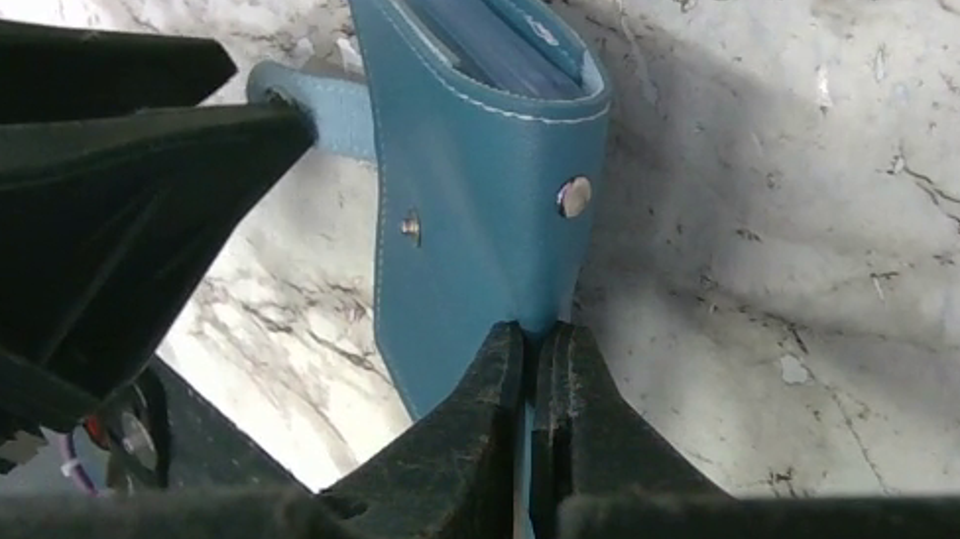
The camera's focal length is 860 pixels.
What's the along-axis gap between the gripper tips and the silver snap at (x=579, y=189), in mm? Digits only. 6
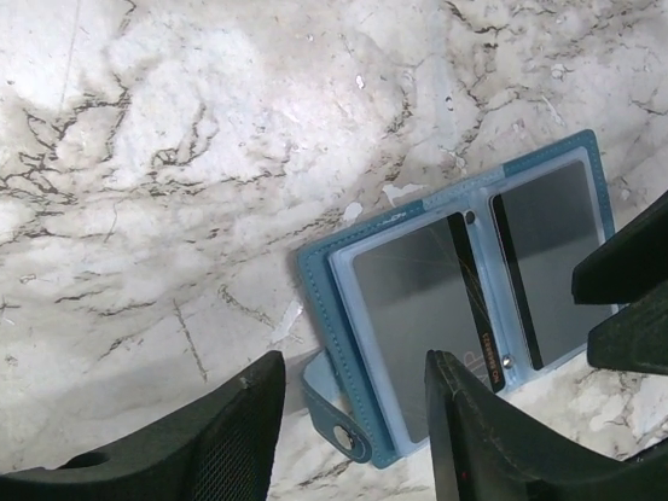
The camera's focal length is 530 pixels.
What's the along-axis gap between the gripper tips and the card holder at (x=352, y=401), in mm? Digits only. 23
